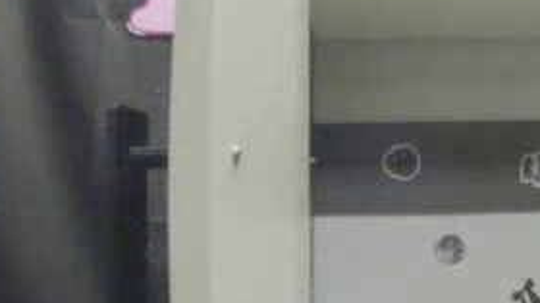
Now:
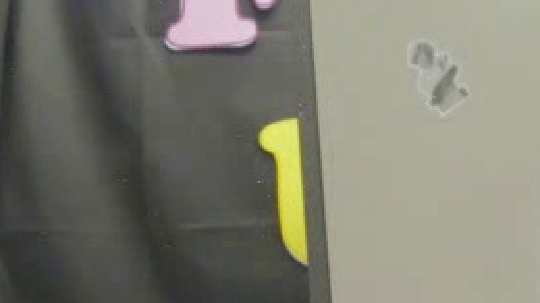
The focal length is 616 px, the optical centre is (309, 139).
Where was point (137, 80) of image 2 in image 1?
[95, 62]
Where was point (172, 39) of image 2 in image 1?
[135, 23]
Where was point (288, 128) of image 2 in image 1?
hidden
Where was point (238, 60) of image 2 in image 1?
hidden
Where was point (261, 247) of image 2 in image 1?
hidden
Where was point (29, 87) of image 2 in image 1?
out of view
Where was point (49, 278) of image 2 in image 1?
out of view
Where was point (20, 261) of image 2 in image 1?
out of view
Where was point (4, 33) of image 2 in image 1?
out of view
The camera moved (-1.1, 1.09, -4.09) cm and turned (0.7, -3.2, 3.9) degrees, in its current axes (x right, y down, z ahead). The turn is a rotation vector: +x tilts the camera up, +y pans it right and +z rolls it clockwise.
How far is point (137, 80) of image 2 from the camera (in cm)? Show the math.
Match in image 1: (95, 62)
Lens distortion: too large to triangulate
Estimated depth ≈ 116.2 cm
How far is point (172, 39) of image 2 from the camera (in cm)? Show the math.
Match in image 1: (135, 23)
Lens distortion: too large to triangulate
Estimated depth ≈ 120.6 cm
